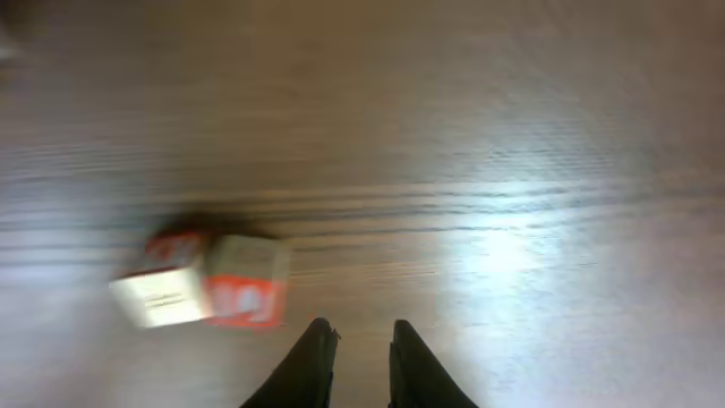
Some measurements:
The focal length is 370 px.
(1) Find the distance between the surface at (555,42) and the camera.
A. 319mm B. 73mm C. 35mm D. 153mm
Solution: D.
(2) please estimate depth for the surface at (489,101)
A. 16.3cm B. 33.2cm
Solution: A.
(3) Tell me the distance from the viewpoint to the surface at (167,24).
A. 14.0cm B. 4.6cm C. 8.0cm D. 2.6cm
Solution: A.
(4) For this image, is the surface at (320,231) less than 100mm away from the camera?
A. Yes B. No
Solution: B.
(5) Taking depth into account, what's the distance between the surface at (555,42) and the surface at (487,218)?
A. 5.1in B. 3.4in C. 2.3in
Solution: B.
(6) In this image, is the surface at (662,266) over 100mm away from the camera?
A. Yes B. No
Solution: A.
